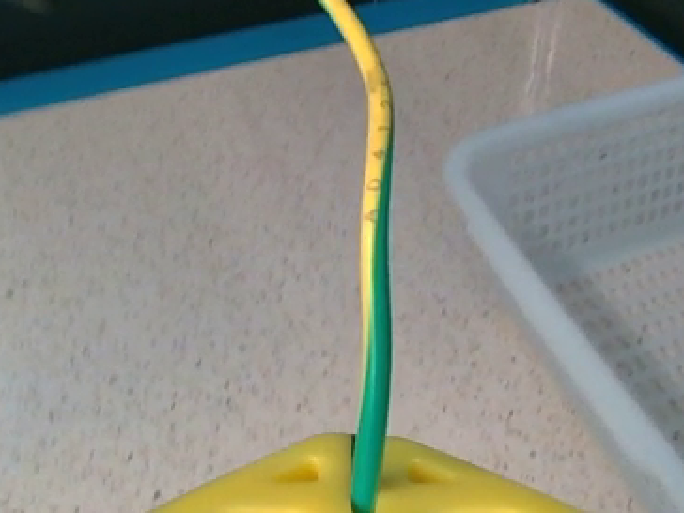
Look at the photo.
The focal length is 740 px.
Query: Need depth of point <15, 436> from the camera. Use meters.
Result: approx. 0.408 meters
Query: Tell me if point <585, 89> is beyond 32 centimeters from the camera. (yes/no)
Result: yes
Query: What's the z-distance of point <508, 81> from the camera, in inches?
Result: approx. 24.7 inches
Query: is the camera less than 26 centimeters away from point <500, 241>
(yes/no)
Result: no
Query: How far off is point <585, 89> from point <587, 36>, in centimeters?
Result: approx. 9.0 centimeters
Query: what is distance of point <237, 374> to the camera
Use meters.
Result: approx. 0.432 meters
